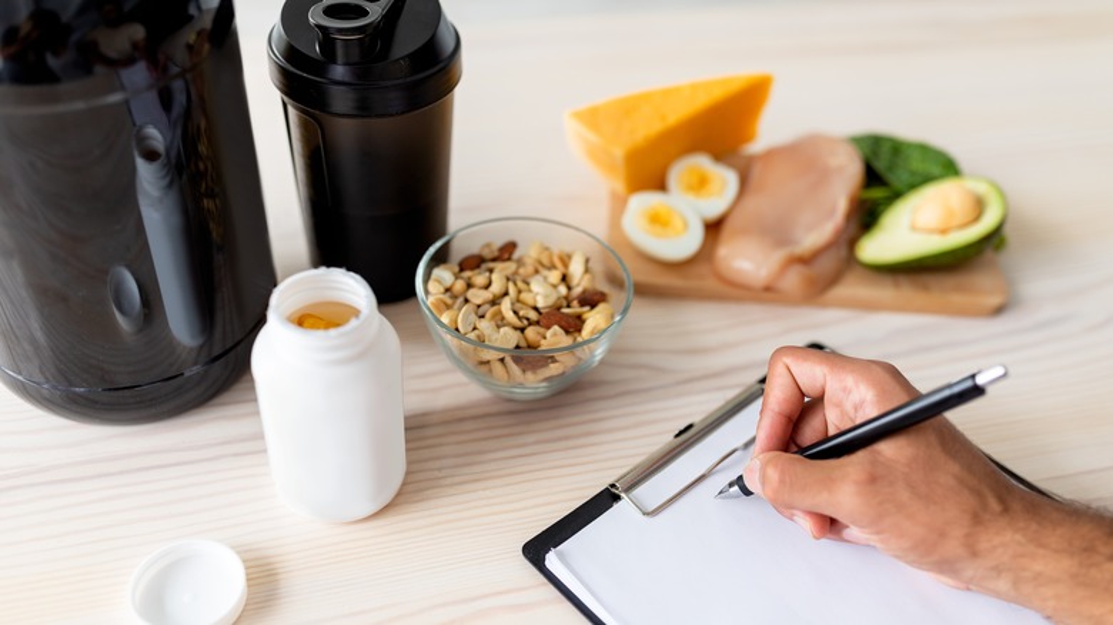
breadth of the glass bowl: 4.3 in
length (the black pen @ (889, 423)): 5.3 in
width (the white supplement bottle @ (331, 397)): 2.5 in
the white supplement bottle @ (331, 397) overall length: 4.5 in
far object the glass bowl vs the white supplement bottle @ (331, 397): The glass bowl
